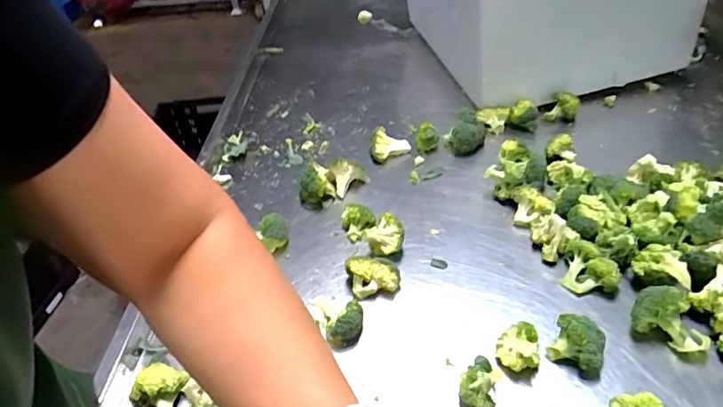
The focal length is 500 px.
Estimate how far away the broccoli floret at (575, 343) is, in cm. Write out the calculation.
Opposite edges: (546, 347), (602, 369)
Real size: about 6.6 cm
Apparent size = sqrt((602 - 546)^2 + (369 - 347)^2) = 60 px
Depth = focal length * real size / apparent size = 500 * 6.6 / 60 = 55.0 cm
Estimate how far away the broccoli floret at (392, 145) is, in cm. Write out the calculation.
Opposite edges: (374, 131), (409, 151)
Real size: about 7.1 cm
Apparent size = sqrt((409 - 374)^2 + (151 - 131)^2) = 40 px
Depth = focal length * real size / apparent size = 500 * 7.1 / 40 = 88.8 cm
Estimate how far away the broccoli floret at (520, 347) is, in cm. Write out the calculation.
Opposite edges: (518, 321), (518, 373)
Real size: about 5.7 cm
Apparent size = 373 - 321 = 52 px
Depth = focal length * real size / apparent size = 500 * 5.7 / 52 = 54.8 cm
